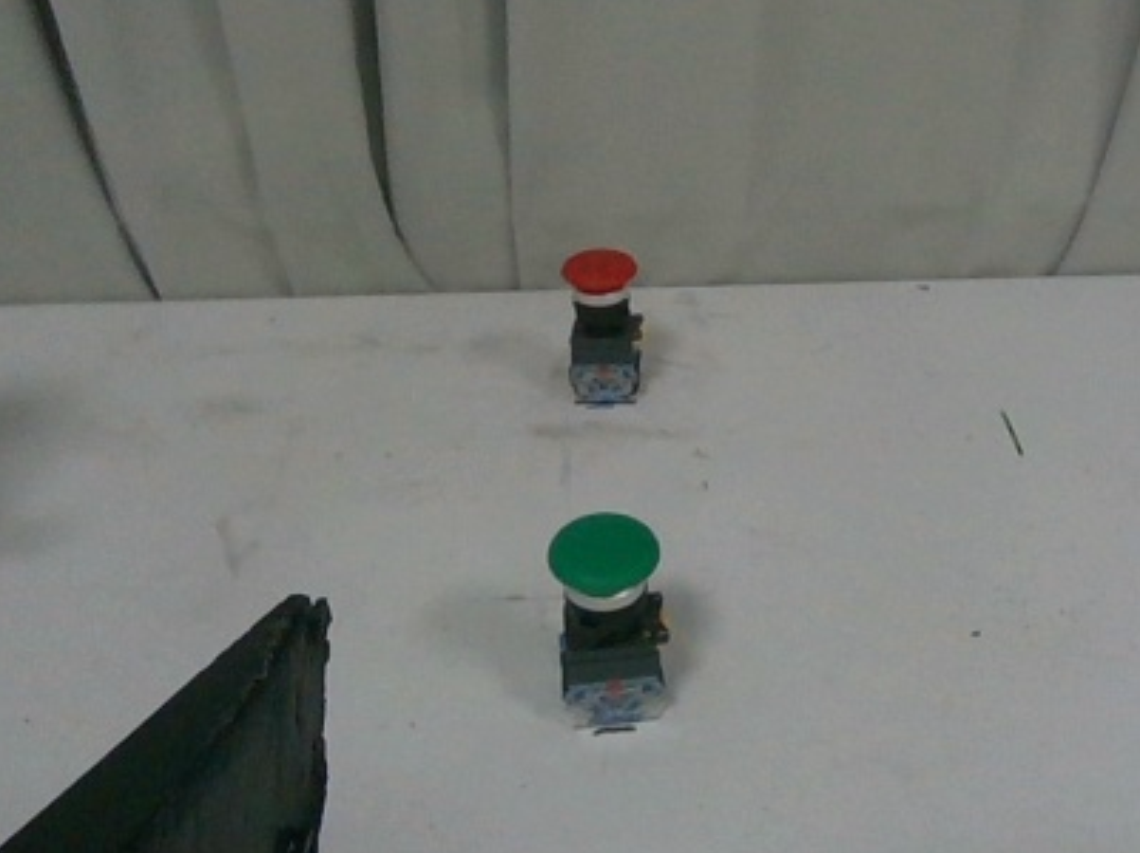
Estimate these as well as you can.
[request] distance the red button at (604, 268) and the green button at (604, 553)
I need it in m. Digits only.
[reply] 0.192
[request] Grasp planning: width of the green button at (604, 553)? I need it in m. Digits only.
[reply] 0.039
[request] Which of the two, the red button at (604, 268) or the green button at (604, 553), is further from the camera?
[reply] red button
